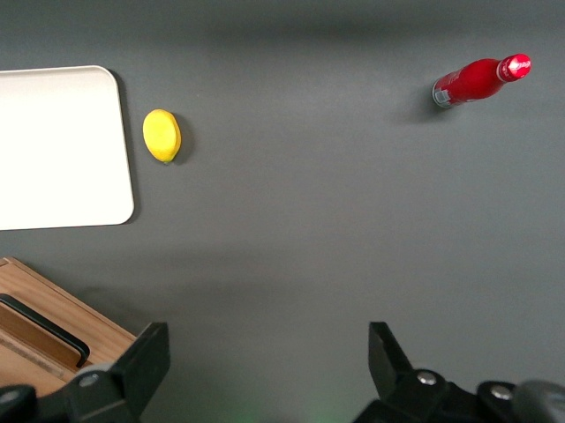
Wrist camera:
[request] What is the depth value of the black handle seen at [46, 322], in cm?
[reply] The depth of the black handle seen at [46, 322] is 52.0 cm.
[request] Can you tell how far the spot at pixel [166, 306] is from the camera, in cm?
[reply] From the lens, the spot at pixel [166, 306] is about 64.6 cm away.
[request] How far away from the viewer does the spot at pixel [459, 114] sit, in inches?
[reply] Along the camera's viewing axis, the spot at pixel [459, 114] is 22.8 in out.
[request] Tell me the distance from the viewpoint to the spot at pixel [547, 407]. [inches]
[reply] The z-distance from the camera to the spot at pixel [547, 407] is 3.5 in.
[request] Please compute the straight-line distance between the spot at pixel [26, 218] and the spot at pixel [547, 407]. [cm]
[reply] The segment joining the spot at pixel [26, 218] and the spot at pixel [547, 407] has a length of 75.5 cm.
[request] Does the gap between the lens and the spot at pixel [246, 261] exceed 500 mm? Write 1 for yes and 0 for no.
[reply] 1
